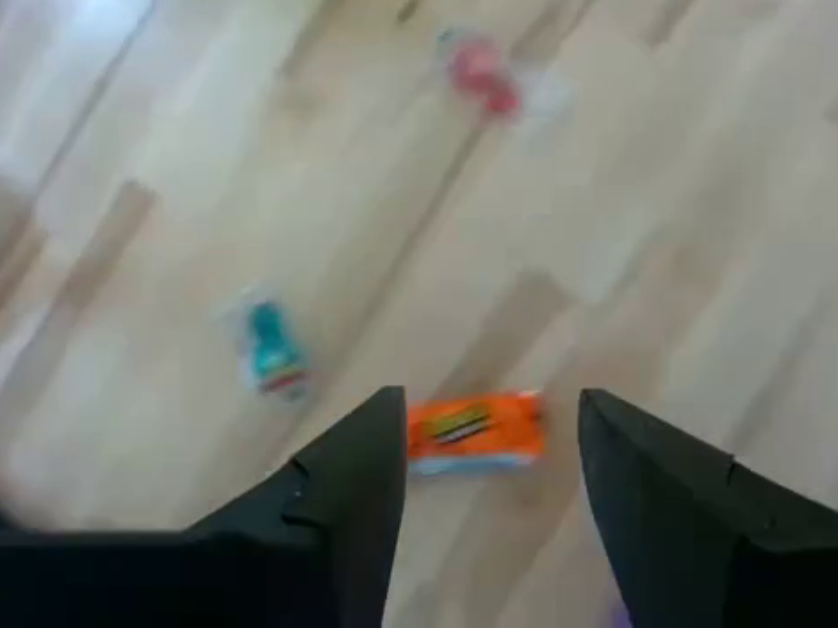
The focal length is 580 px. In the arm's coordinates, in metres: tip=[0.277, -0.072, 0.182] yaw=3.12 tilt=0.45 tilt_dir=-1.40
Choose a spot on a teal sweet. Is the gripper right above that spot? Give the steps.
Teal sweet: at (275, 348)
Going straight down, the gripper lands at: (497, 382)
Offset right in the image ≈ -0.119 m
Offset up in the image ≈ 0.017 m
Image right, in the arm's axes = (cos(yaw), sin(yaw)) = (cos(3.12), sin(3.12)) = (-1.000, 0.022)
Image up, in the arm's axes = (-sin(yaw), cos(yaw)) = (-0.022, -1.000)
Move = offset right · image right + offset up · image up = -0.119 · (-1.000, 0.022) + 0.017 · (-0.022, -1.000) = (0.119, -0.020) m
Target = tip + move = (0.277, -0.072) + (0.119, -0.020) = (0.396, -0.092) m
Distance to move = √(0.119² + (-0.020)²) = 0.121 m
Lined up (within 0.02 m)? 0.121 ≥ 0.02, so no
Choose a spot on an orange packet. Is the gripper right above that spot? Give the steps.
Orange packet: at (475, 429)
Going straight down, the gripper lands at: (497, 382)
Offset right in the image ≈ -0.012 m
Offset up in the image ≈ -0.022 m
Image right, in the arm's axes = (cos(yaw), sin(yaw)) = (cos(3.12), sin(3.12)) = (-1.000, 0.022)
Image up, in the arm's axes = (-sin(yaw), cos(yaw)) = (-0.022, -1.000)
Move = offset right · image right + offset up · image up = -0.012 · (-1.000, 0.022) + (-0.022) · (-0.022, -1.000) = (0.012, 0.022) m
Target = tip + move = (0.277, -0.072) + (0.012, 0.022) = (0.289, -0.050) m
Distance to move = √(0.012² + 0.022²) = 0.025 m
Lined up (within 0.02 m)? 0.025 ≥ 0.02, so no
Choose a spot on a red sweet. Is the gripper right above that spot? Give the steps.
Red sweet: at (480, 75)
Going straight down, the gripper lands at: (497, 382)
Offset right in the image ≈ -0.007 m
Offset up in the image ≈ 0.162 m
Image right, in the arm's axes = (cos(yaw), sin(yaw)) = (cos(3.12), sin(3.12)) = (-1.000, 0.022)
Image up, in the arm's axes = (-sin(yaw), cos(yaw)) = (-0.022, -1.000)
Move = offset right · image right + offset up · image up = -0.007 · (-1.000, 0.022) + 0.162 · (-0.022, -1.000) = (0.003, -0.162) m
Target = tip + move = (0.277, -0.072) + (0.003, -0.162) = (0.280, -0.234) m
Distance to move = √(0.003² + (-0.162)²) = 0.162 m
Lined up (within 0.02 m)? 0.162 ≥ 0.02, so no
